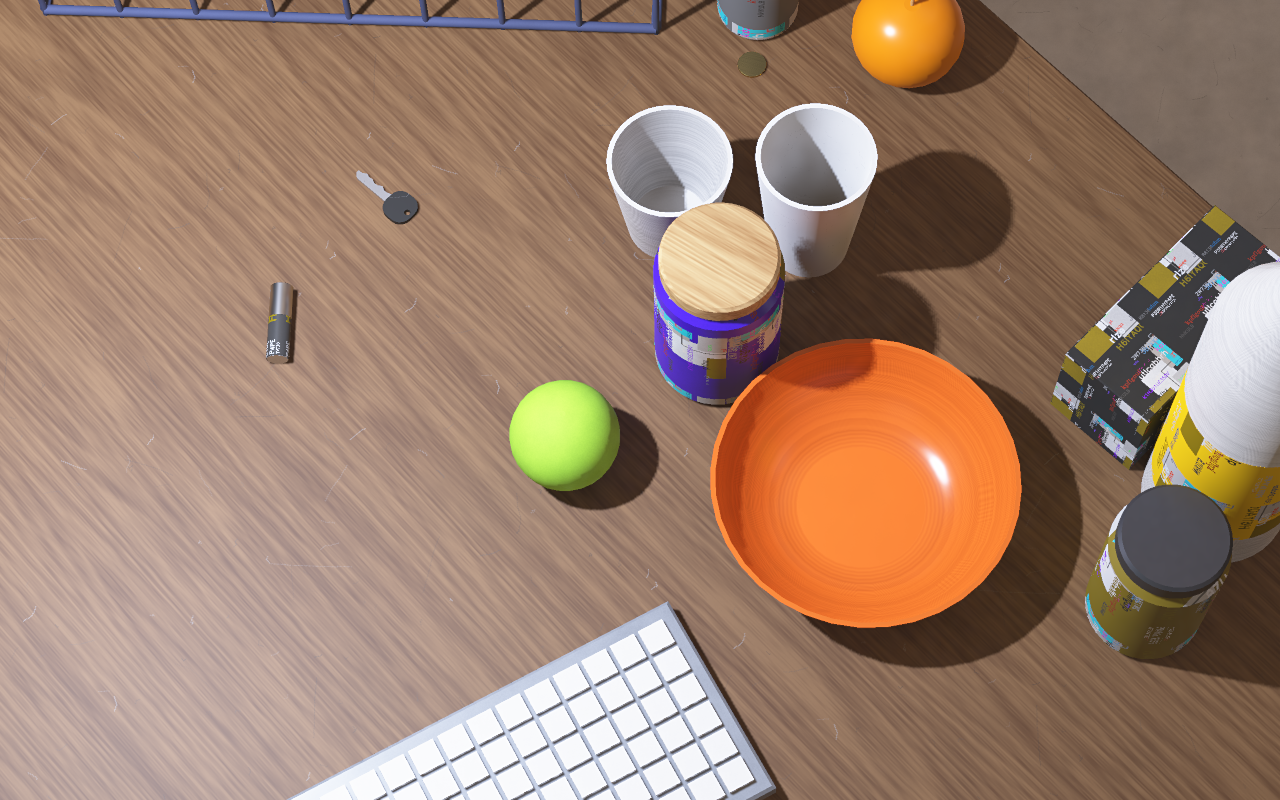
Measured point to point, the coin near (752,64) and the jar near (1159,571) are 1.5 ft apart.
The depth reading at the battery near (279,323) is 5.6 ft.
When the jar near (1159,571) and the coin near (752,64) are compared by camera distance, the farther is the coin.
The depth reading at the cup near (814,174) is 5.6 ft.
